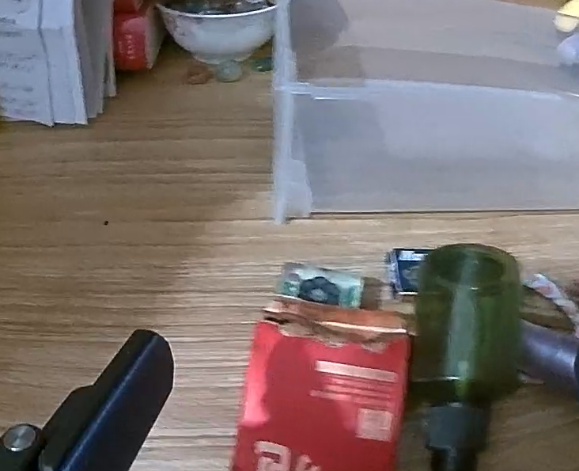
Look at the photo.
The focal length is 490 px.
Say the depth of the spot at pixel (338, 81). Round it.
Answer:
approx. 36 cm
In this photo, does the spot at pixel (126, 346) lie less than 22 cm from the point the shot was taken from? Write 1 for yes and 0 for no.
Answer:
1
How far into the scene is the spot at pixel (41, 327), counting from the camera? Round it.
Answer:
approx. 20 cm
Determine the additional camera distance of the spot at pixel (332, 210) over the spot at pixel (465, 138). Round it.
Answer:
approx. 3 cm
